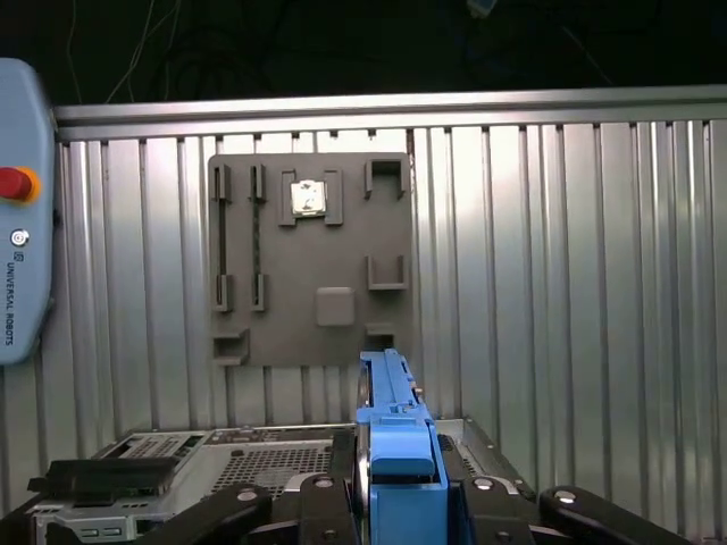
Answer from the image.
Would point 295,441 be more than 20 cm from the camera in this shot? Format: JSON
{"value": true}
Give me the range from the camera to point 195,404. I need it in cm. Roughly is fine. Format: JSON
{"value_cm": 46}
When you look at this photo, can you tell me which of the two, point 591,72 or point 620,439, is positioned farther away from the camera that took it? Format: JSON
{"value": "point 591,72"}
